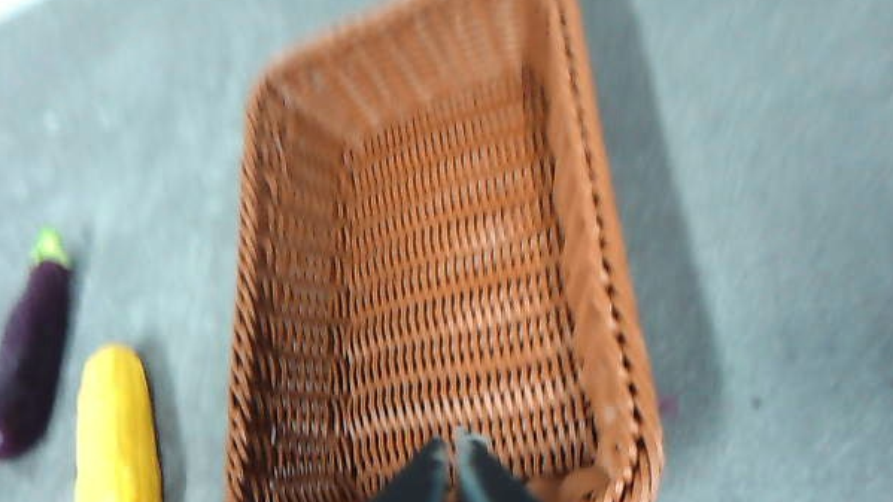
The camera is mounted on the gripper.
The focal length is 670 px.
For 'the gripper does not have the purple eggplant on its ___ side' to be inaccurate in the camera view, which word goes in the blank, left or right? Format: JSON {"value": "left"}
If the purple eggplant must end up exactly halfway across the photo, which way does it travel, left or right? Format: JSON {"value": "right"}
